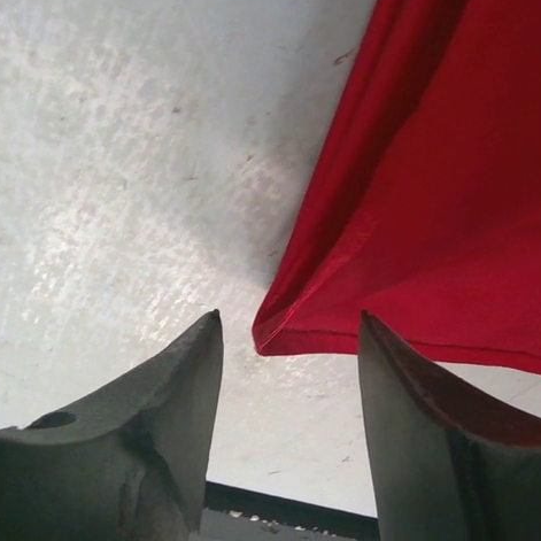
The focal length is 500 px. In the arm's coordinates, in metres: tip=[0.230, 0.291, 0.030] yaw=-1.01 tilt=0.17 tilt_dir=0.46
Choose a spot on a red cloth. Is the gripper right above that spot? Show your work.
Red cloth: pixel (539, 216)
Spot straight below the gripper: (288, 291)
Gap right in the picture ≈ 0.074 m
Gap up in the picture ≈ 0.027 m
Picture right, in the arm's axes = (cos(yaw), sin(yaw)) = (cos(-1.01), sin(-1.01)) = (0.532, -0.847)
Picture up, in the arm's axes = (-sin(yaw), cos(yaw)) = (0.847, 0.532)
Move = gap right × picture right + gap up × picture up = 0.074 × (0.532, -0.847) + 0.027 × (0.847, 0.532) = (0.062, -0.048) m
Target = tip + move = (0.230, 0.291) + (0.062, -0.048) = (0.292, 0.243) m
Distance to move = √(0.062² + (-0.048)²) = 0.078 m
Lined up (within 0.02 m)? 0.078 ≥ 0.02, so no
